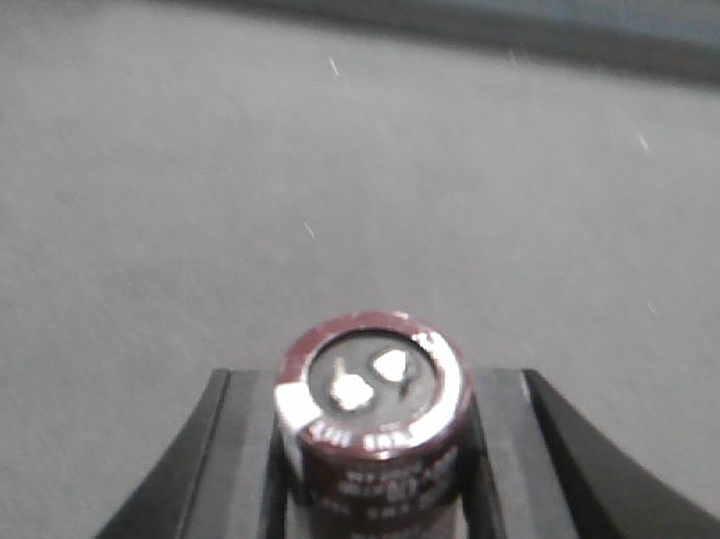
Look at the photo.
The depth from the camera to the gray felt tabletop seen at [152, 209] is 0.467 metres.
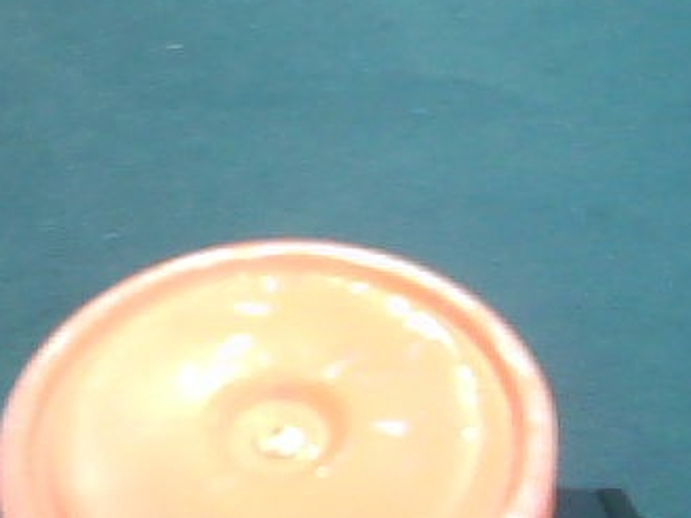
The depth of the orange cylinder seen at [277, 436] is 0.087 metres.
